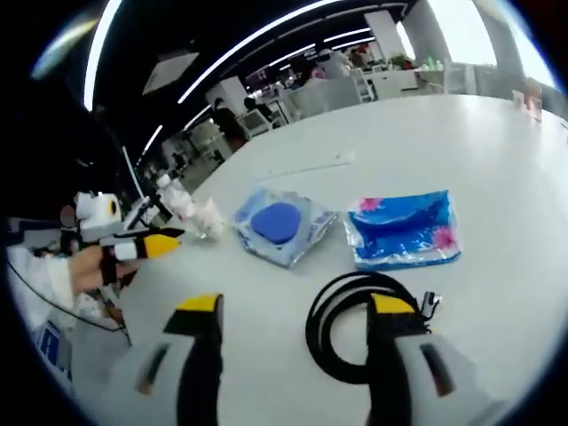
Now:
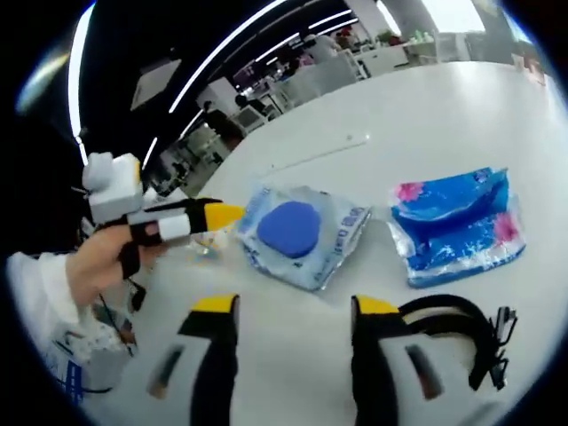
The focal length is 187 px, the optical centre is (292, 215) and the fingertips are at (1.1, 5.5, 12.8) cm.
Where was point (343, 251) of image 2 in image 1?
[312, 240]
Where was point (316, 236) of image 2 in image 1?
[296, 229]
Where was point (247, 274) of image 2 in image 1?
[238, 254]
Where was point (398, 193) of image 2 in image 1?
[361, 204]
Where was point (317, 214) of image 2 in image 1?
[299, 213]
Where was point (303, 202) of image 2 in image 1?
[290, 204]
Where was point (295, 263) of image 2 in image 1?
[278, 247]
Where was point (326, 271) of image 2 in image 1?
[298, 253]
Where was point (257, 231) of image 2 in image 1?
[251, 222]
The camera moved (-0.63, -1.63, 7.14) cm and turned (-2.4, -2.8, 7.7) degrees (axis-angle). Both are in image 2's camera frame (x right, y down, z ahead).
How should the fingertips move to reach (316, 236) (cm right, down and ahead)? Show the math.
Match in image 1: (296, 229)
Lens distortion: small
Without the rotation = (296, 229) rotated by (2.4, 2.8, -7.7) degrees = (306, 220)
Shift in y = 220 - 236 = -16 px
Pixels from centre = 220 - 215 = 5 px
Depth = (focal length * move down - pixels from centre * move ahead) / shift = (187 * (-1.63) - 5 * 7.14) / (-16) = (-304.81 - 35.7) / (-16) = -340.51 / (-16) = 21.3 cm
Right of the camera = (x - centre x) * depth / focal length = (316 - 292) * 21.3 / 187 = 2.7 cm
Down from the camera = (y - centre y) * depth / focal length = (236 - 215) * 21.3 / 187 = 2.4 cm
From the fingertips = (right, down, depth) - fingertips = (2.7, 2.4, 21.3) - (1.1, 5.5, 12.8) = (1.6, -3.1, 8.5) cm
Is that point where the fingertips would close? no
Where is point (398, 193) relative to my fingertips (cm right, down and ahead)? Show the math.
Match in image 1: (361, 204)
Lens distortion: too large to triangulate
Estimated depth: about 17.3 cm
Right of the camera: about 11.2 cm
Down from the camera: about -2.4 cm
From the fingertips = (right, down, depth) - fingertips = (11.2, -2.4, 17.3) - (1.1, 5.5, 12.8) = (10.1, -7.9, 4.5) cm
Is that point where the fingertips would close? no
